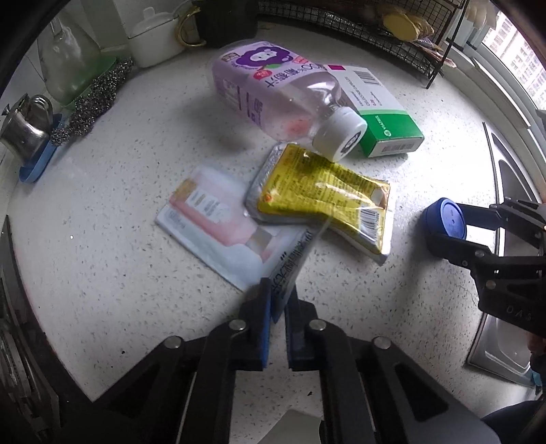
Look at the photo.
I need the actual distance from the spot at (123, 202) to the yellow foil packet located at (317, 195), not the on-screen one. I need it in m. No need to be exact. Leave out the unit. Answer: 0.15
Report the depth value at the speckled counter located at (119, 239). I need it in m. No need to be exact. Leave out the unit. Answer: 0.13
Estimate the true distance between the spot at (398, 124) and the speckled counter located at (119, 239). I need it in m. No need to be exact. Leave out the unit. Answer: 0.24
